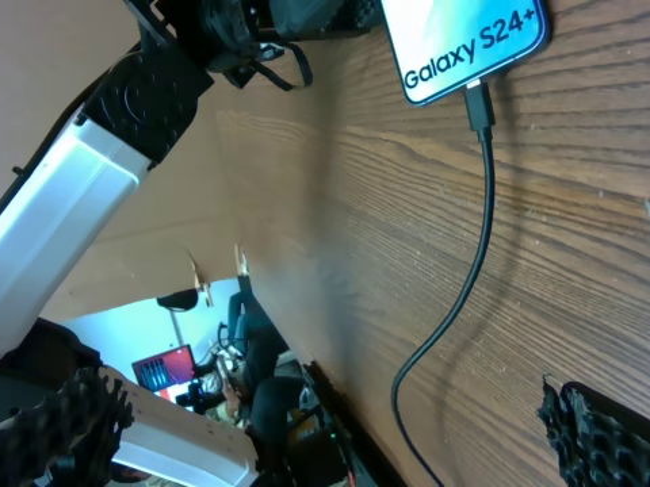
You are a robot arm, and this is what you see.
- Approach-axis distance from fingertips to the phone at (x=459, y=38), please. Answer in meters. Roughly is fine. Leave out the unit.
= 0.15
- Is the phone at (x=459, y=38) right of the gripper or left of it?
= right
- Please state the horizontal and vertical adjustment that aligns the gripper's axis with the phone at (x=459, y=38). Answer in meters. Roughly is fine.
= right 0.05 / up 0.07
